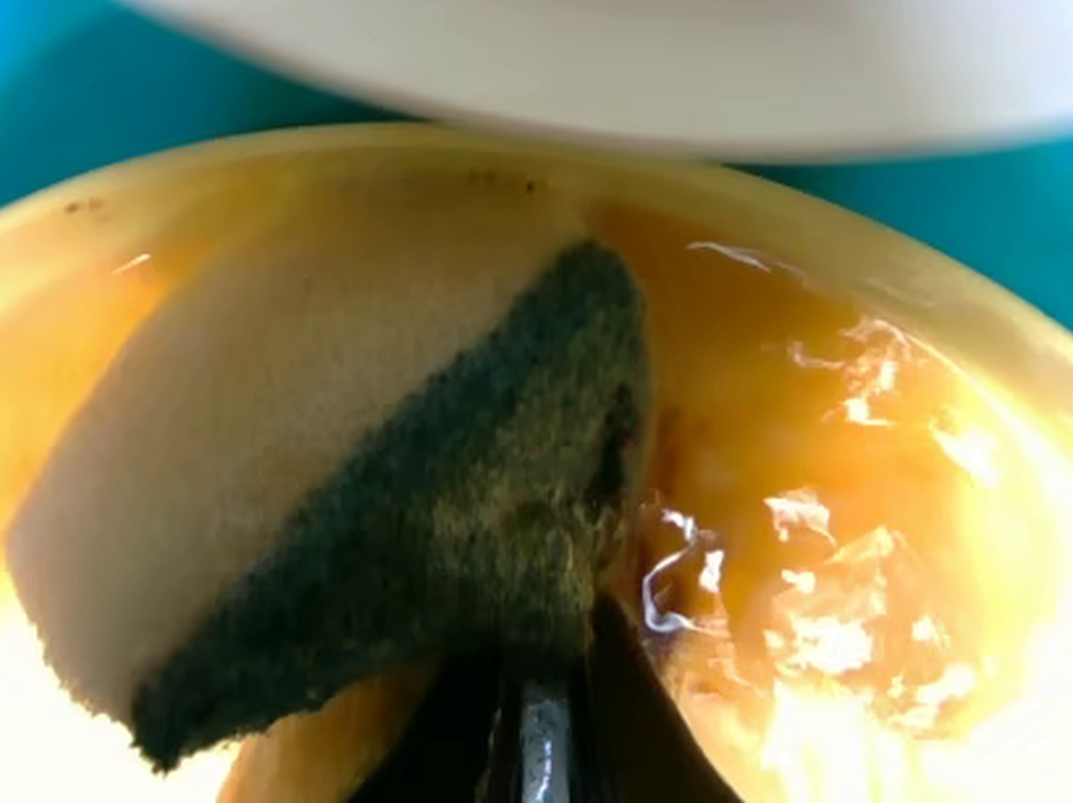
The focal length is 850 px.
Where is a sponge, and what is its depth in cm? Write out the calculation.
Pixel: (326, 510)
Endpoints: (275, 234), (385, 669)
Size in the image = √((385 − 275)² + (669 − 234)²) = 449 px
True size ≈ 4.8 cm
Depth = focal length × true size ÷ size in the image = 850 × 4.8 ÷ 449 = 9.1 cm
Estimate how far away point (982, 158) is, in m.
0.087
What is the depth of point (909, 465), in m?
0.100
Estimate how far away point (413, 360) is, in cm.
8.7
